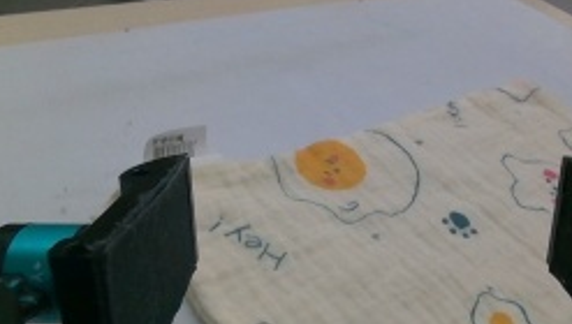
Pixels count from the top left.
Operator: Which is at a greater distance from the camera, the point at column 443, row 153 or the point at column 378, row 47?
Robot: the point at column 378, row 47
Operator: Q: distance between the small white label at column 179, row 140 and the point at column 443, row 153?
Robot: 0.143 m
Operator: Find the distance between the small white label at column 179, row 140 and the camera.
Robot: 0.250 m
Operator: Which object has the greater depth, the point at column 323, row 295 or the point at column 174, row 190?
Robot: the point at column 323, row 295
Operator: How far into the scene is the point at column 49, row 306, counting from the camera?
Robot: 0.074 m
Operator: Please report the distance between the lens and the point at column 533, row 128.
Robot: 0.315 m
